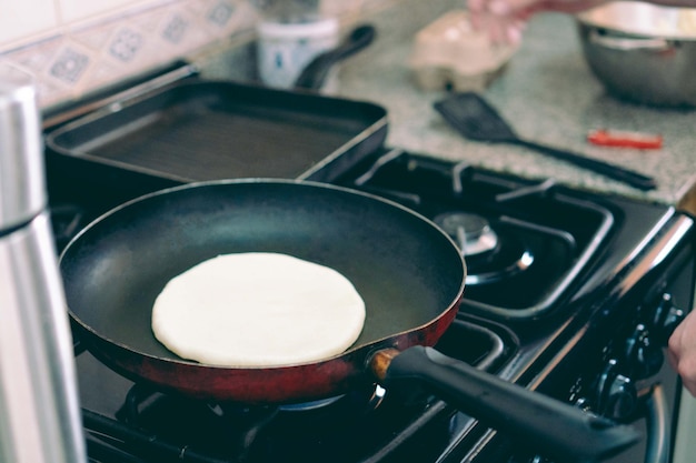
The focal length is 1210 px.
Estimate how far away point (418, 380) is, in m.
0.765
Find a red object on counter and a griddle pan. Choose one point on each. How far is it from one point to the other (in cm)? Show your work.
Red object on counter: pixel (625, 139), depth: about 123.7 cm
Griddle pan: pixel (222, 132), depth: about 119.5 cm
Offset across the image: about 40.7 cm
Depth offset = 123.7 - 119.5 = 4.2 cm
Distance = sqrt(offset across the image^2 + depth offset^2) = sqrt(40.7^2 + 4.2^2) = 40.9 cm
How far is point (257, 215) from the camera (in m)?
1.019
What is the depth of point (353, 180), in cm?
114.9
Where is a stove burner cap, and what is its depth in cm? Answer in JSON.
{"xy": [468, 231], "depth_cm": 104.2}
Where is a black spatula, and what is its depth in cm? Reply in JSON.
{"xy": [501, 132], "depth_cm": 125.6}
